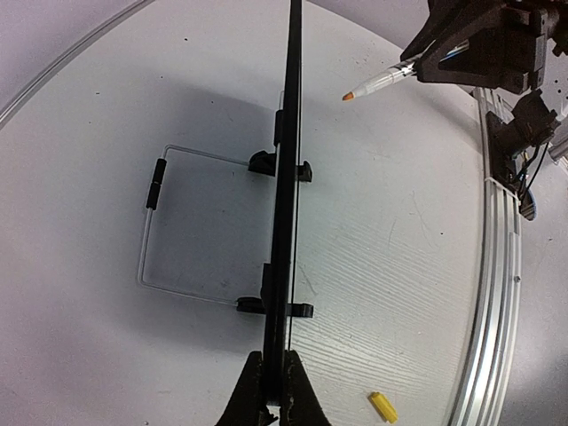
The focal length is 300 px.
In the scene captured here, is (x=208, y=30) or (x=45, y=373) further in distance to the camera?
(x=208, y=30)

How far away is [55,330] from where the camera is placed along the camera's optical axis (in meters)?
0.224

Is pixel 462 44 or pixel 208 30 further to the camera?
pixel 208 30

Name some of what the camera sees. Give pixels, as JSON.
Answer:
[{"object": "wire stand", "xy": [155, 182]}]

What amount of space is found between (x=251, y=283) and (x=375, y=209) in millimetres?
182

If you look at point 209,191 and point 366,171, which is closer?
point 209,191

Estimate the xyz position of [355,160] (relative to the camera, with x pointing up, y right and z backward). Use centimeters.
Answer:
(6.4, 10.6, -39.3)

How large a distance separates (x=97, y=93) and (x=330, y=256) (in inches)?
14.65

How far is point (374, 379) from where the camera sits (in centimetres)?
27.8

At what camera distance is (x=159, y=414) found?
22.0 cm

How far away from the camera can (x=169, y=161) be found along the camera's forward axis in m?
0.328

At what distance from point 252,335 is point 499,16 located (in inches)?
13.20

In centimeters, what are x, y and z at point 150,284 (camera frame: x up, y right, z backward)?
(-7.4, -12.2, -27.0)

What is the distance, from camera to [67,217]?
0.273 metres

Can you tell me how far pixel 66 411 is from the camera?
194mm

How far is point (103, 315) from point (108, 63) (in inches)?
13.96

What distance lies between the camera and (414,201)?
0.389 meters

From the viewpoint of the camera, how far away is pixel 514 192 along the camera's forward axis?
0.441 m
